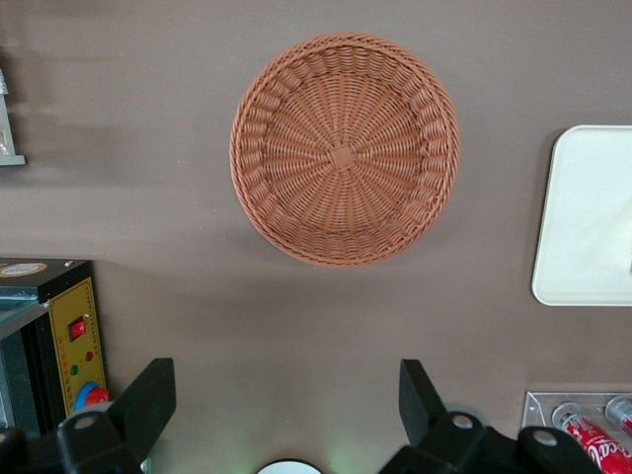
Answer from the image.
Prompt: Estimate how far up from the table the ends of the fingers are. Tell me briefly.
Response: The tool tip's height over the table is 41.2 cm.

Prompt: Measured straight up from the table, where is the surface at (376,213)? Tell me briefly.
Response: Relative to the table, the height of the surface at (376,213) is 1.5 cm.

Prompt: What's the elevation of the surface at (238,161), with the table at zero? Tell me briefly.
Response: The surface at (238,161) is 5.6 cm above the table.

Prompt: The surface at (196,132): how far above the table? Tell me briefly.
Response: Relative to the table, the height of the surface at (196,132) is 0.0 cm.

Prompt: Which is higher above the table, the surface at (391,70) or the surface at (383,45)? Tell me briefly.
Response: The one that's higher is the surface at (383,45).

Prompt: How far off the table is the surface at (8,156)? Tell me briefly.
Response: Relative to the table, the height of the surface at (8,156) is 2.3 cm.

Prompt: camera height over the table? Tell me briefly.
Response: The lens's height over the table is 55.7 cm.

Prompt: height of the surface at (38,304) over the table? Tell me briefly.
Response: Relative to the table, the height of the surface at (38,304) is 12.5 cm.

